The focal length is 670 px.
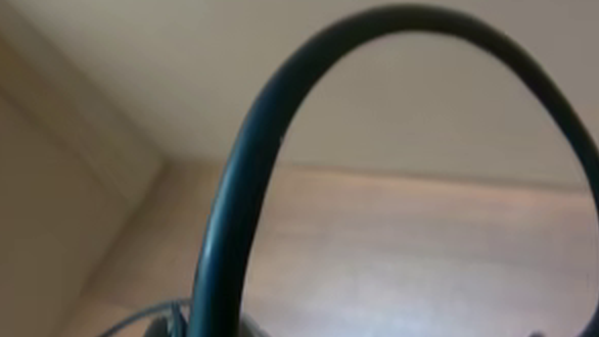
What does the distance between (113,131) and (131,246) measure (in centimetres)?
19.4

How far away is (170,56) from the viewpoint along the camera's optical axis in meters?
0.863

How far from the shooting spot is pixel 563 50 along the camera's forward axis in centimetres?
56.1

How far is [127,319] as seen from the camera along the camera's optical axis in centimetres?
98.0

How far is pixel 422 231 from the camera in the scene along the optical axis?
79.2 cm

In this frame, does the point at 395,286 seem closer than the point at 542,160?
No

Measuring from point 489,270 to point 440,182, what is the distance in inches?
5.33

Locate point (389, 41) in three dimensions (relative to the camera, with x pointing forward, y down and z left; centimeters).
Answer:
(64.5, -12.2, -8.4)

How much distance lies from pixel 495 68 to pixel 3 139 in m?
0.718

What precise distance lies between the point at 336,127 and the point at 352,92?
8.9 centimetres

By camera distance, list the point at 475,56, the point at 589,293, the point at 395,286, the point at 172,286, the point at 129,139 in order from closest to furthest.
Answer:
1. the point at 475,56
2. the point at 589,293
3. the point at 395,286
4. the point at 172,286
5. the point at 129,139

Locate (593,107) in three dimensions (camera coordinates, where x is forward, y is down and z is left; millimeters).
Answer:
(607, -55, -250)

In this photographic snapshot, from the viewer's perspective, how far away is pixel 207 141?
105.1cm

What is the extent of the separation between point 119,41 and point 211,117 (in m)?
0.175

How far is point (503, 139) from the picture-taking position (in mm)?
708

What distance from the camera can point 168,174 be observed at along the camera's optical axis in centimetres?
115.0

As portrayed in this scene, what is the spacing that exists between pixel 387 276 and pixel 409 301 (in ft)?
0.148

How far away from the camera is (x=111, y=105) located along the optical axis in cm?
109.3

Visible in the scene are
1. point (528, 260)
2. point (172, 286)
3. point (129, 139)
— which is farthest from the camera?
point (129, 139)

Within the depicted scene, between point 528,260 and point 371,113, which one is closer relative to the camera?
point 528,260

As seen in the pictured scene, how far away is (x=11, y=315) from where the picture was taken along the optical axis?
0.989m

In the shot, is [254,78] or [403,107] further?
[254,78]

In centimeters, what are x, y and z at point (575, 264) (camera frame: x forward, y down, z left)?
(67.5, 8.8, -25.5)
